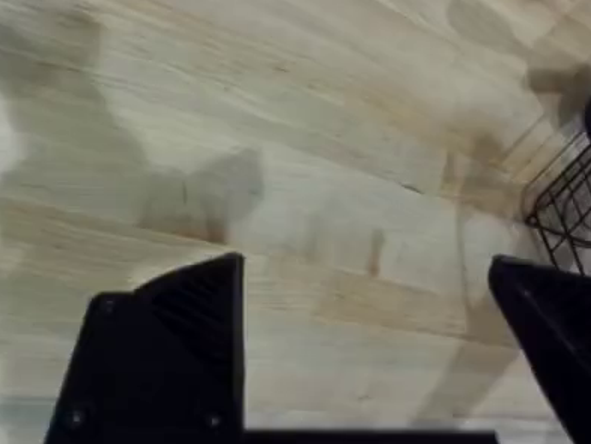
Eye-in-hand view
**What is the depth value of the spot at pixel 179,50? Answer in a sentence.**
Measured from the camera, the spot at pixel 179,50 is 396 millimetres away.

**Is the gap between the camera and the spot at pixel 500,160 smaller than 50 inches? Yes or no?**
yes

